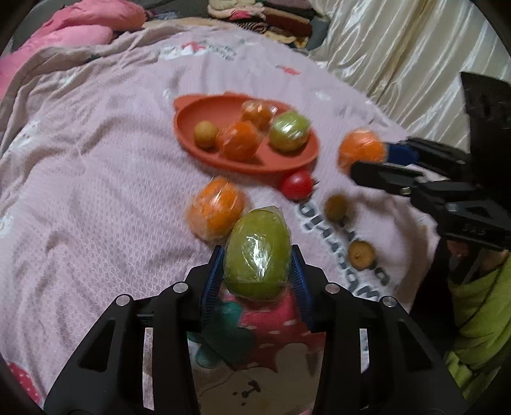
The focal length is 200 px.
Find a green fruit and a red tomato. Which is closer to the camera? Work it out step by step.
Green fruit: pixel (258, 251), depth ≈ 9.7 cm
Red tomato: pixel (295, 186), depth ≈ 17.1 cm
Depths: 9.7 < 17.1
Closer to the camera: green fruit
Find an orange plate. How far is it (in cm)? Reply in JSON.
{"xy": [222, 110], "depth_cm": 21.2}
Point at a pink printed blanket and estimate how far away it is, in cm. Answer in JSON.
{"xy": [98, 180], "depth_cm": 12.4}
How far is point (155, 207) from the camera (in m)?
0.13
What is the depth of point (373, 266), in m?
0.16
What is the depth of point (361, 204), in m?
0.19
